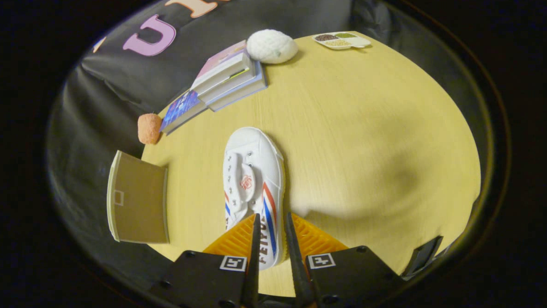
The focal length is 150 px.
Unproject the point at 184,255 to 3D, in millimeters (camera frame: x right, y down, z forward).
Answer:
(-53, 68, 57)

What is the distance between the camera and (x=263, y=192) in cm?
18.7

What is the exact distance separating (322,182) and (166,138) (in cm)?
58.3

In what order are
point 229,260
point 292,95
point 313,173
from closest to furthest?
point 229,260 → point 313,173 → point 292,95

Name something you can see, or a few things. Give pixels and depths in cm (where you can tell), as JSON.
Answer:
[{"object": "white shoe", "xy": [252, 181], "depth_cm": 19.5}, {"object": "box", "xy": [137, 204]}, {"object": "prop-strewn round wooden table", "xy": [366, 125], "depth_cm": 20.4}, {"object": "white puff", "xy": [271, 46], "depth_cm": 28.6}, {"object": "orange ball", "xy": [149, 128], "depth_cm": 47.2}, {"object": "tray", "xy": [342, 40]}]

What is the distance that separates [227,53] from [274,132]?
0.35 metres

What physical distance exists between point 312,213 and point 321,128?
15.2 centimetres

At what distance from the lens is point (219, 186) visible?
281mm

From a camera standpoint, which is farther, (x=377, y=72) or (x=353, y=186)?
(x=377, y=72)

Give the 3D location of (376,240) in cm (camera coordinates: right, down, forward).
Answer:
(13.9, 13.1, 13.4)

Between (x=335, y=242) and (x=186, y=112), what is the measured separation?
0.51m

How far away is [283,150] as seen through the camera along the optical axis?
0.824 ft

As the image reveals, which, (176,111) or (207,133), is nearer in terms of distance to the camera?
(207,133)

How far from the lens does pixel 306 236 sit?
0.326 ft

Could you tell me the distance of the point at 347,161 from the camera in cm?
19.9

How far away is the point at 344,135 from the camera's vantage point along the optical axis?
0.706 ft

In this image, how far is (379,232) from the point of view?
13.7 centimetres

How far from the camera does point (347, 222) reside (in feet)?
0.54
